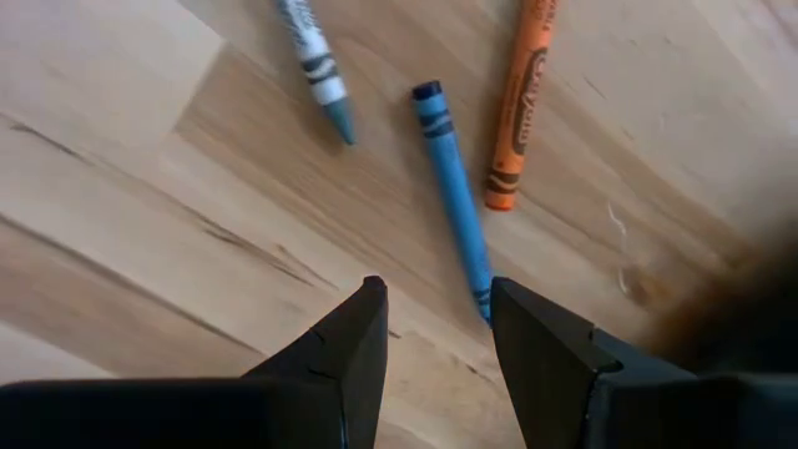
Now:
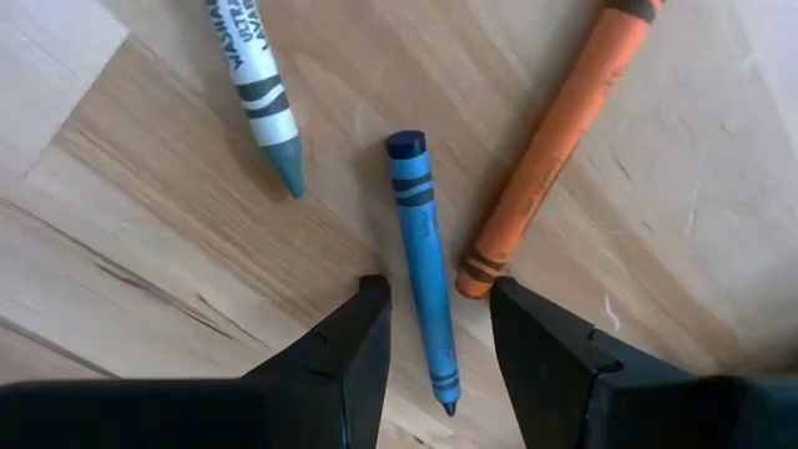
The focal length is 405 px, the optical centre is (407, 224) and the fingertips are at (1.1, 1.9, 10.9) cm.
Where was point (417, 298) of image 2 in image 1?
[450, 217]
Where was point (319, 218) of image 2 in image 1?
[366, 164]
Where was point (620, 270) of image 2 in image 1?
[614, 177]
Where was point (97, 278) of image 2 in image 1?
[203, 240]
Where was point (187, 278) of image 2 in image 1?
[270, 231]
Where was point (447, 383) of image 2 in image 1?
[487, 296]
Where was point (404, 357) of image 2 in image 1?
[445, 278]
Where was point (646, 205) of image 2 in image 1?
[621, 115]
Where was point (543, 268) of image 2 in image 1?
[549, 184]
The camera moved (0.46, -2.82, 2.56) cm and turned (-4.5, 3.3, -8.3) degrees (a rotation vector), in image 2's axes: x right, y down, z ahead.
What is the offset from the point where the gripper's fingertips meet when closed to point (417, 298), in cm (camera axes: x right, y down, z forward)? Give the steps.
Match in image 1: (450, 217)
Lens distortion: small
Without the rotation = (450, 217) rotated by (4.5, -3.3, 8.3) degrees = (430, 190)
Disparity in y = 190 - 298 = -108 px
Pixels from centre = 190 - 224 = -34 px
Depth = (focal length * move down - pixels from centre * move ahead) / disparity = (405 * (-2.82) - (-34) * 2.56) / (-108) = (-1142.1 - (-87.04)) / (-108) = -1055.06 / (-108) = 9.8 cm
Right of the camera = (x - centre x) * depth / focal length = (417 - 407) * 9.8 / 405 = 0.2 cm
Down from the camera = (y - centre y) * depth / focal length = (298 - 224) * 9.8 / 405 = 1.8 cm
From the fingertips = (right, down, depth) - fingertips = (0.2, 1.8, 9.8) - (1.1, 1.9, 10.9) = (-0.9, -0.1, -1.1) cm
Would closing now pinch that exact spot? yes
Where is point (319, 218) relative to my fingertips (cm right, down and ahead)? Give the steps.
Match in image 1: (366, 164)
Lens distortion: small
Without the rotation = (366, 164) rotated by (4.5, -3.3, 8.3) degrees = (353, 123)
Disparity in y = 123 - 218 = -95 px
Pixels from centre = 123 - 224 = -101 px
Depth = (focal length * move down - pixels from centre * move ahead) / disparity = (405 * (-2.82) - (-101) * 2.56) / (-95) = (-1142.1 - (-258.56)) / (-95) = -883.54 / (-95) = 9.3 cm
Right of the camera = (x - centre x) * depth / focal length = (319 - 407) * 9.3 / 405 = -2.0 cm
Down from the camera = (y - centre y) * depth / focal length = (218 - 224) * 9.3 / 405 = -0.1 cm
From the fingertips = (right, down, depth) - fingertips = (-2.0, -0.1, 9.3) - (1.1, 1.9, 10.9) = (-3.1, -2.0, -1.6) cm
Would closing now pinch that exact spot? no
